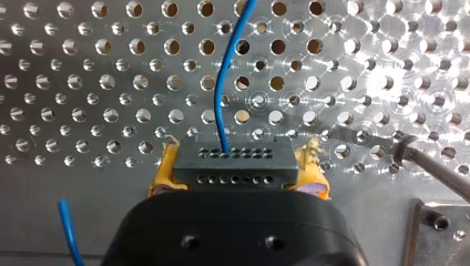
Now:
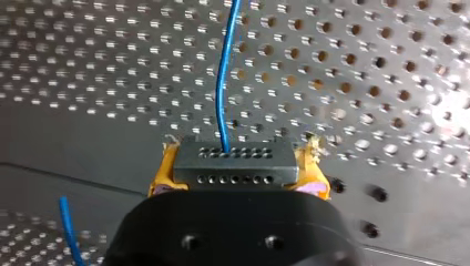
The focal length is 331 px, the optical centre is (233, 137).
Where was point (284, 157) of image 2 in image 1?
on the gripper
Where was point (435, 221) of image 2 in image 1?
hidden
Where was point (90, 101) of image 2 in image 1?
out of view
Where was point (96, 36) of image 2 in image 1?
out of view
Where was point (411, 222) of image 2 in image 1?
hidden
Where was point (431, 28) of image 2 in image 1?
out of view
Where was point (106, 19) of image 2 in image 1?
out of view
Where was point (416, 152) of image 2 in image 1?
hidden
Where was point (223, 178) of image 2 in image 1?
moved
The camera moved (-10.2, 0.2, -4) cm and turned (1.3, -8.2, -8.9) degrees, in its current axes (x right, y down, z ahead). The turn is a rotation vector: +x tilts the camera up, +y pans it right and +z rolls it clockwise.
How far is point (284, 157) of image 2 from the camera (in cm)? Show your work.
Match in image 1: it moves with the camera, so can't triangulate
Depth ~ 11.8 cm
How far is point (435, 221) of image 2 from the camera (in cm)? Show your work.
Match in image 1: hidden, so can't triangulate
Depth ~ 24.7 cm
